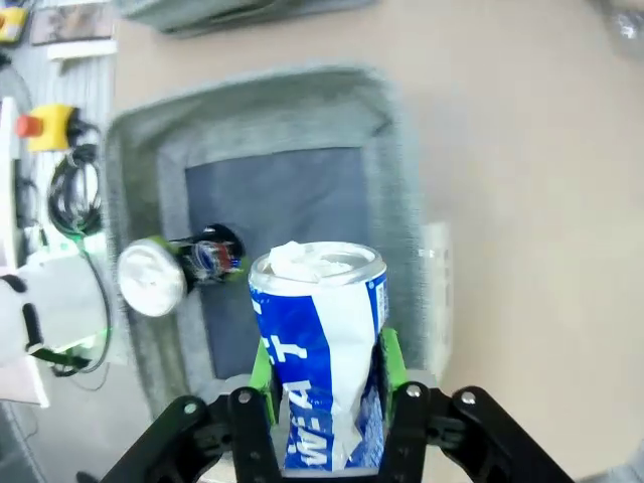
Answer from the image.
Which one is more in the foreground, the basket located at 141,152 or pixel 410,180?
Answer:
Pixel 410,180
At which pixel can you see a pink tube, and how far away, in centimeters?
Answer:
I can't tell, because I don't see any pink tube.
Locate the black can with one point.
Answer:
171,271
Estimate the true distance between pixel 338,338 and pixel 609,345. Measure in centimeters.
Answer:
Roughly 31.6 cm
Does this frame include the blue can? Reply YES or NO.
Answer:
YES
